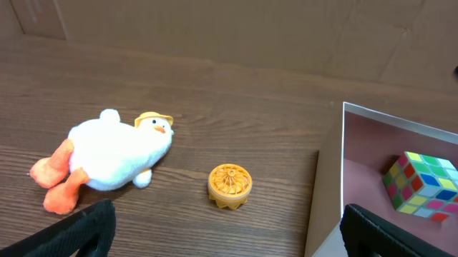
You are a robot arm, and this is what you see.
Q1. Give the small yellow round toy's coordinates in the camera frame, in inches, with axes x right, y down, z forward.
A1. (0.0, 2.3, 10.9)

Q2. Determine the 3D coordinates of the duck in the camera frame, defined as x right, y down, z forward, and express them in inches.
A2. (-4.8, 0.9, 9.2)

